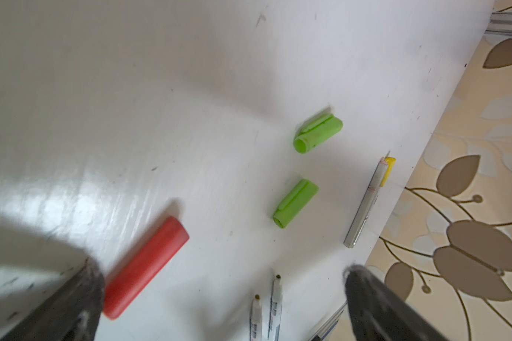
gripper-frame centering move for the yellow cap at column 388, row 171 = right by 22.2 centimeters and down by 10.2 centimeters
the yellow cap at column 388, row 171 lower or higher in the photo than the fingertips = higher
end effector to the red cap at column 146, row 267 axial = 0.9 centimeters
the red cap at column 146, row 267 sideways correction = left by 3.4 centimeters
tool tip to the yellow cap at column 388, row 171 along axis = 21.9 centimeters
